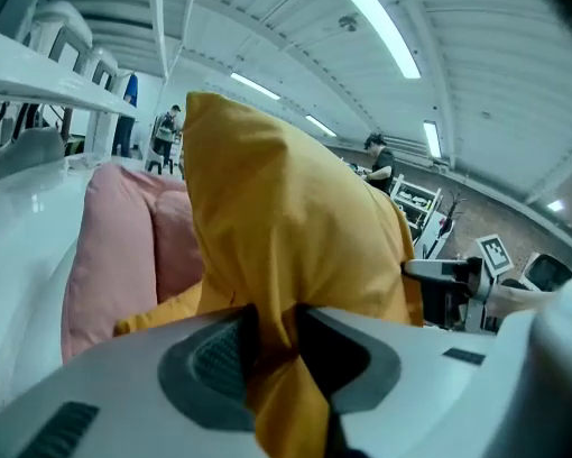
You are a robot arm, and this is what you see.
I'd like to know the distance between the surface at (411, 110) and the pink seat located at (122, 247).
3933 mm.
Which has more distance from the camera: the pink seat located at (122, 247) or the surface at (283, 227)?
The pink seat located at (122, 247).
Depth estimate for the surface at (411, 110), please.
2302 mm.
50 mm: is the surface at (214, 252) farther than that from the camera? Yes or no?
Yes.
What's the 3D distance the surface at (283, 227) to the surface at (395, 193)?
4671 mm.
